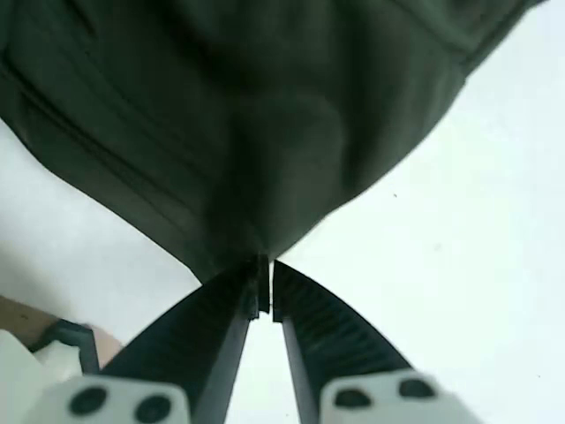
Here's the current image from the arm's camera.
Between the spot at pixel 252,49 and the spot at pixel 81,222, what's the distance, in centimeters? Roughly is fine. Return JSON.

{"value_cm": 9}

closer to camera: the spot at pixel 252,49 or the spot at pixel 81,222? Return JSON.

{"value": "spot at pixel 252,49"}

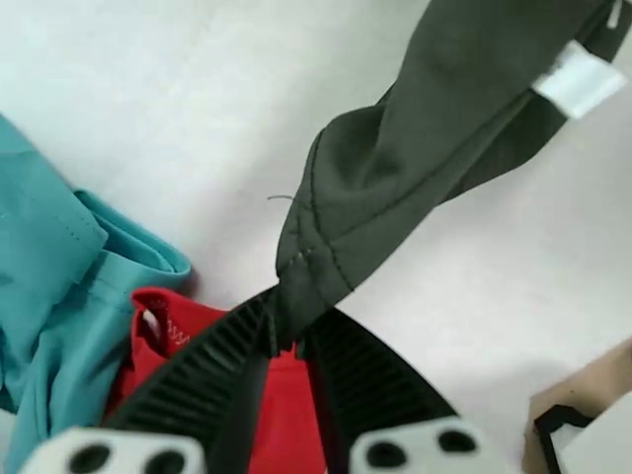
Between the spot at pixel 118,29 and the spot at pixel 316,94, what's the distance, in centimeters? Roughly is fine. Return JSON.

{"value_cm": 7}

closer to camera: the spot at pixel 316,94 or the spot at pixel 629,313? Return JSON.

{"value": "spot at pixel 316,94"}

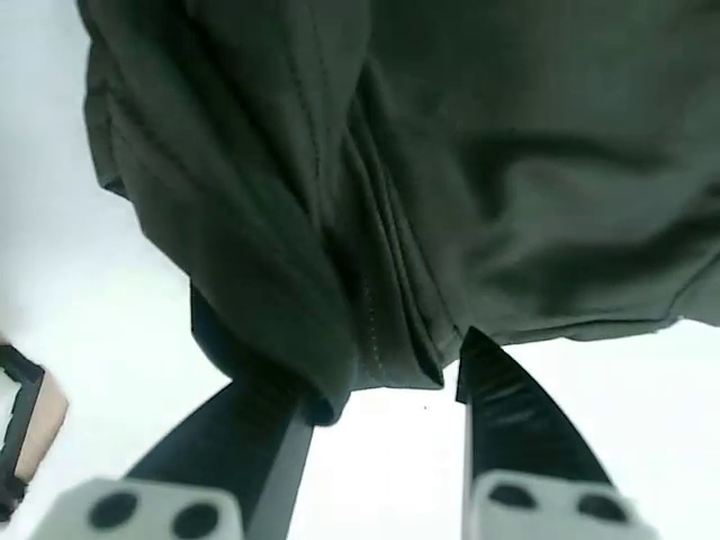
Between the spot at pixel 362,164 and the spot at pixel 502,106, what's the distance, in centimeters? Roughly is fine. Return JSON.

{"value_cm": 4}

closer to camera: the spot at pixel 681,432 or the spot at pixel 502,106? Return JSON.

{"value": "spot at pixel 502,106"}

